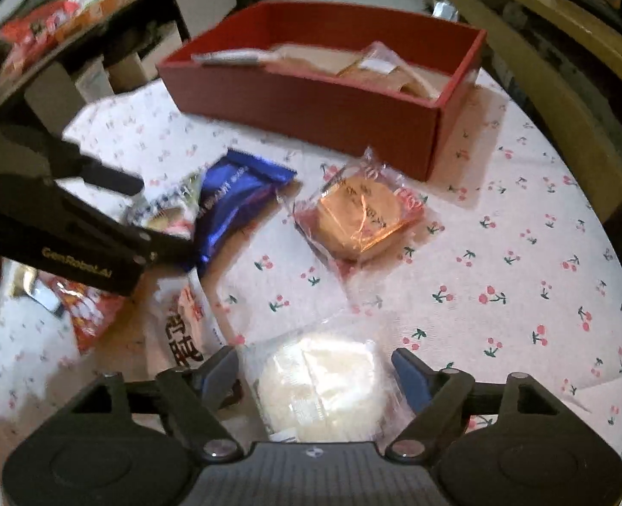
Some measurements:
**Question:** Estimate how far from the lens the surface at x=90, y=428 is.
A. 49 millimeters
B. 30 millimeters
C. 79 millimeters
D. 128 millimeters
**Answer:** A

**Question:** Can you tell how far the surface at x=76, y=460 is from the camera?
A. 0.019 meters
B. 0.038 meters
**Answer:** B

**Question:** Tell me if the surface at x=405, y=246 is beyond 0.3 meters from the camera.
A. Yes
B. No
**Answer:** B

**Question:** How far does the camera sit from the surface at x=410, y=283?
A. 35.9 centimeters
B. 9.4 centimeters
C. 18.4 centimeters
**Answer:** C

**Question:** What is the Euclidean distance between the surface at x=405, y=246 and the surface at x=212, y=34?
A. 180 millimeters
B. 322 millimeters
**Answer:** B

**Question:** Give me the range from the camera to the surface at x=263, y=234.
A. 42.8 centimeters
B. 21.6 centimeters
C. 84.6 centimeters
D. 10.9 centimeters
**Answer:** B

